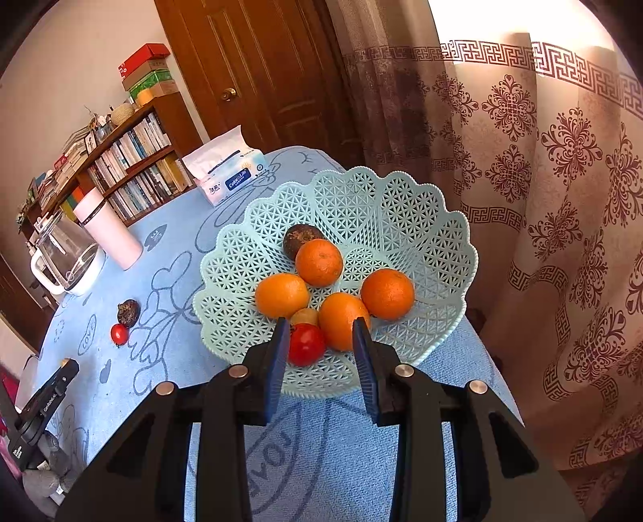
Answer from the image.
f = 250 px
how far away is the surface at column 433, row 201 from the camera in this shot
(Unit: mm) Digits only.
185

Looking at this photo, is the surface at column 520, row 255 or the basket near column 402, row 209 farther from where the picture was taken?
surface at column 520, row 255

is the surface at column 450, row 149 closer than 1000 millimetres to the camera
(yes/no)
Yes.

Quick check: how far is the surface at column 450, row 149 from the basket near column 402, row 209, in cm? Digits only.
67.1

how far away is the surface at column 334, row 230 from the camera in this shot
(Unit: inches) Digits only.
9.9

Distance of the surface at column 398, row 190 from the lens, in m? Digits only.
0.216

